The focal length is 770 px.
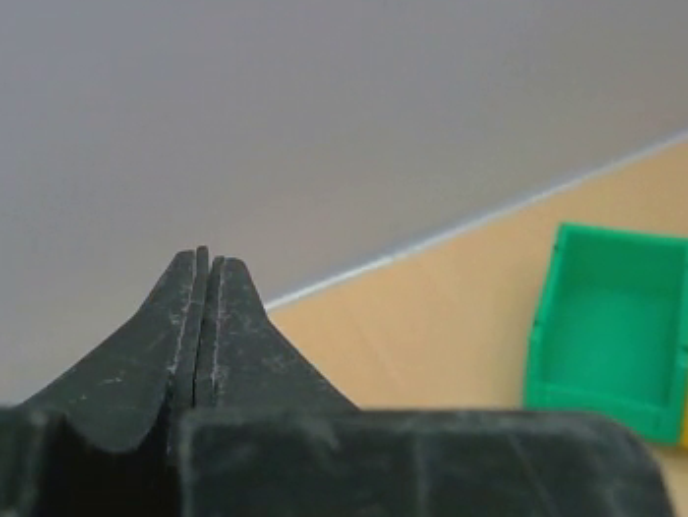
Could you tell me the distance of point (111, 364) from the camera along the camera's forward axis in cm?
8.9

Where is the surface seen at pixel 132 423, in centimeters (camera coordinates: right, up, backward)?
(-2.0, -1.5, -7.1)

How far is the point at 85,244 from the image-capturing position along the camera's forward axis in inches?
28.20

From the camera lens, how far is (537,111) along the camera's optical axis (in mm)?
835

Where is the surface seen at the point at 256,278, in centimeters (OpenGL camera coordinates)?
(-9.6, -2.1, -83.5)

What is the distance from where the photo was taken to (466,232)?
891mm

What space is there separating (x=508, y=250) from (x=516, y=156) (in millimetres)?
104

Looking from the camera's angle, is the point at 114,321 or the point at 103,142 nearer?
the point at 103,142

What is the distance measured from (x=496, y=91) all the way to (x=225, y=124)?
286mm

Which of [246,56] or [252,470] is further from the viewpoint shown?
[246,56]

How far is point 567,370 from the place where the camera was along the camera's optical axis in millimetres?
747

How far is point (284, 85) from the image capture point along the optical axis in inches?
27.18

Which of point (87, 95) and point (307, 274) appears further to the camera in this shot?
point (307, 274)

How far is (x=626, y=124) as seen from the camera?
0.902 m

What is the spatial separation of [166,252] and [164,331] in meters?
0.681

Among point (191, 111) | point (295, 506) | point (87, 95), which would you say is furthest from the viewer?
point (191, 111)

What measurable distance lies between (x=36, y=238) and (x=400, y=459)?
2.356 ft

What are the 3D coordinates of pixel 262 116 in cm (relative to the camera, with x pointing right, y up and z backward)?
(-7.6, 13.1, -70.3)

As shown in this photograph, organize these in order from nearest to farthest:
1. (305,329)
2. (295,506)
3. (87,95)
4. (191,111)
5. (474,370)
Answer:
(295,506) < (87,95) < (191,111) < (474,370) < (305,329)

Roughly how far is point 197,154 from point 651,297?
1.495ft

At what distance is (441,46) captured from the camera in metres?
0.731

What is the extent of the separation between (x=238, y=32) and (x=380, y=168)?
22.9 cm

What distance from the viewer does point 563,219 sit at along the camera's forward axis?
88.3cm
